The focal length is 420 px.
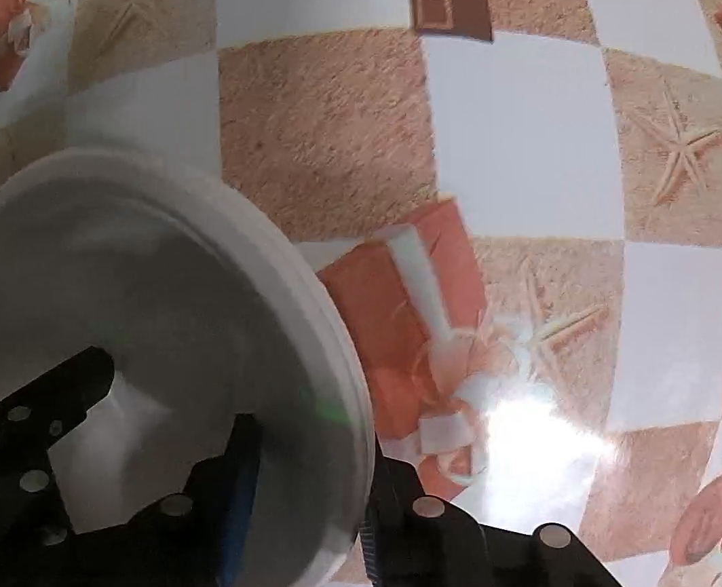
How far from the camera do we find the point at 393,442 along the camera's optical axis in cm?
12.3

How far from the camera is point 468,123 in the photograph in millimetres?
103

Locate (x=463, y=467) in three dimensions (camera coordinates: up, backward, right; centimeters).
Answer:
(-5.5, -12.3, 3.4)

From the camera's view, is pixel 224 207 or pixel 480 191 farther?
pixel 480 191

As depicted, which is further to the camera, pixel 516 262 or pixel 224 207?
pixel 516 262

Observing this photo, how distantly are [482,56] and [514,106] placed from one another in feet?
0.053

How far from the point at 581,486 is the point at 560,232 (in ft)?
0.287

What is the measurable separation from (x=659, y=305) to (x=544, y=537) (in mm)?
80

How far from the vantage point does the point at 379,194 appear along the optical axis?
10.9 centimetres

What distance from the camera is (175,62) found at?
0.338 ft

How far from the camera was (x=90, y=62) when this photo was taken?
0.104 meters

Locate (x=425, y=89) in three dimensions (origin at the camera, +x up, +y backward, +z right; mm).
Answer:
(54, -102, 18)

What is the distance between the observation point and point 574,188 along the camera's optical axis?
10.3cm

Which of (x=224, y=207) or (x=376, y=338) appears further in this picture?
(x=376, y=338)

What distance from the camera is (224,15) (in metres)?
0.100

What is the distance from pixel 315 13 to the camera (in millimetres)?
99

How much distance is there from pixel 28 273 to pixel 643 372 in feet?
0.677

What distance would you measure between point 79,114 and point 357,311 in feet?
0.373

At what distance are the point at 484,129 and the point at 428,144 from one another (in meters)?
0.016

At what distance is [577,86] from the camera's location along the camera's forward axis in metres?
0.098

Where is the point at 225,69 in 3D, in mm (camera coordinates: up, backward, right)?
(65, -103, -36)
